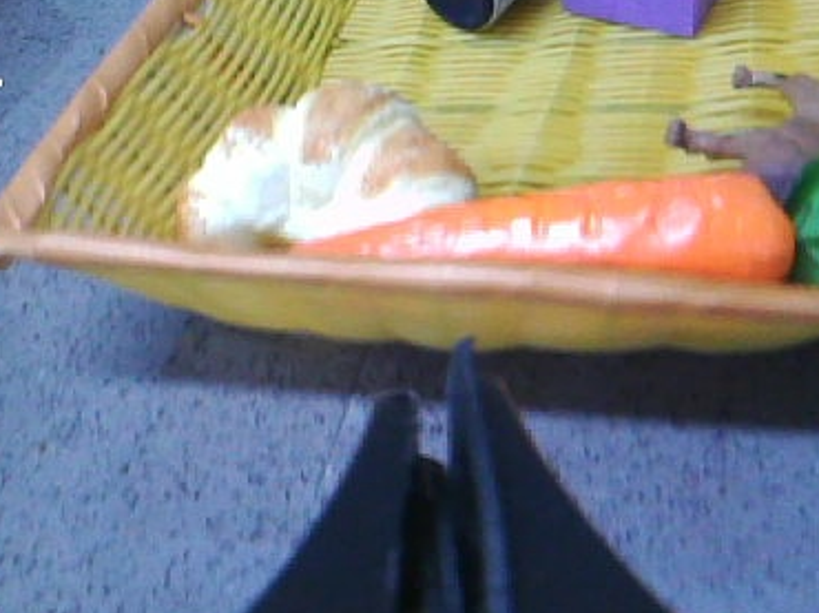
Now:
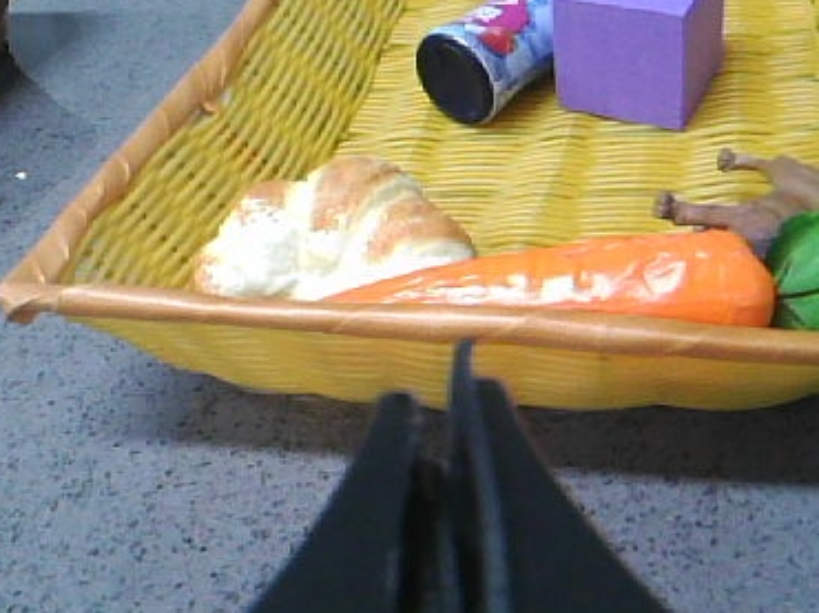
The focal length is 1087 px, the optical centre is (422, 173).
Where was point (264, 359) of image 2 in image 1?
[256, 303]
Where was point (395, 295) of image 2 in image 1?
[391, 240]
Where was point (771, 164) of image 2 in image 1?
[790, 84]
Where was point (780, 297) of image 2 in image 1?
[800, 243]
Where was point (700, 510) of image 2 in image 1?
[708, 456]
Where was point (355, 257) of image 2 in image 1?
[349, 192]
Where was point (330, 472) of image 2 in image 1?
[326, 415]
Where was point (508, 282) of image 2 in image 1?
[511, 227]
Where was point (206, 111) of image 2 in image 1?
[188, 23]
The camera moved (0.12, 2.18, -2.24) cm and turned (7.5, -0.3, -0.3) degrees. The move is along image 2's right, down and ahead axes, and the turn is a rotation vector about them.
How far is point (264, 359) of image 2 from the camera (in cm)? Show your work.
In image 1: (256, 303)
Lens distortion: small
With the camera's turn undone = (256, 303) rotated by (-7.5, 0.3, 0.3) degrees = (257, 449)
Shift in y = 449 - 359 = 90 px
Pixels from centre = 449 - 173 = 276 px
Depth = (focal length * move down - pixels from centre * move ahead) / shift = (1087 * 2.18 - 276 * (-2.24)) / 90 = (2369.66 - (-618.24)) / 90 = 2987.9 / 90 = 33.2 cm
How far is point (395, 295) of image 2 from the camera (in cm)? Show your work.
In image 1: (391, 240)
Lens distortion: small
With the camera's turn undone = (391, 240) rotated by (-7.5, 0.3, 0.3) degrees = (395, 385)
Shift in y = 385 - 295 = 90 px
Pixels from centre = 385 - 173 = 212 px
Depth = (focal length * move down - pixels from centre * move ahead) / shift = (1087 * 2.18 - 212 * (-2.24)) / 90 = (2369.66 - (-474.88)) / 90 = 2844.54 / 90 = 31.6 cm
